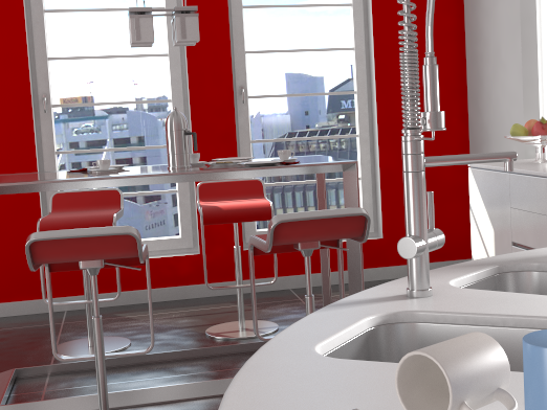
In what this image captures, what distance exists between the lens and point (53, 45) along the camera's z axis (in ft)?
20.6

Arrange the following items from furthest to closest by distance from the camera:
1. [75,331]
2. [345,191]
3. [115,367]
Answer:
[75,331] > [115,367] > [345,191]

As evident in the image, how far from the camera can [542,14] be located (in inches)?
229

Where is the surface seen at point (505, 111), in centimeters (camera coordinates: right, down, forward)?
(152, -62, 598)

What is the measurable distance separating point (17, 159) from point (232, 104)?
4.70 feet

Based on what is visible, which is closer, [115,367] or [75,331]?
[115,367]

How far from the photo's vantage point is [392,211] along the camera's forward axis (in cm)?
661

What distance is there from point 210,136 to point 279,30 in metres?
0.90

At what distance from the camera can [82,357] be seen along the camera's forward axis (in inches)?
151

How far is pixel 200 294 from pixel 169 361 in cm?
163

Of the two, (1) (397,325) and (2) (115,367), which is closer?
(1) (397,325)

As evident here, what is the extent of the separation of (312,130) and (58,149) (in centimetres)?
173

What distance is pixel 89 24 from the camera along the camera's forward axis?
20.6ft

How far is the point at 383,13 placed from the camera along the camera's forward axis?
21.2 feet

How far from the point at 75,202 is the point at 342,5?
244 centimetres

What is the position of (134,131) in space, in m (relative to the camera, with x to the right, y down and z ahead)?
(-0.93, -0.50, 6.40)

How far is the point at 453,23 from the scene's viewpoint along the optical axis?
657cm

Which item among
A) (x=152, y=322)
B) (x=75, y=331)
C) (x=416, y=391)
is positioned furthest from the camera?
(x=75, y=331)

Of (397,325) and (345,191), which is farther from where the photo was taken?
(345,191)

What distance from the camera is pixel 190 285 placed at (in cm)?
643

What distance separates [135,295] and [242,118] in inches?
55.3

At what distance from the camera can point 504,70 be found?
5.95 meters

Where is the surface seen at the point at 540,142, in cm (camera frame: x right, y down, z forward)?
(147, -34, 502)
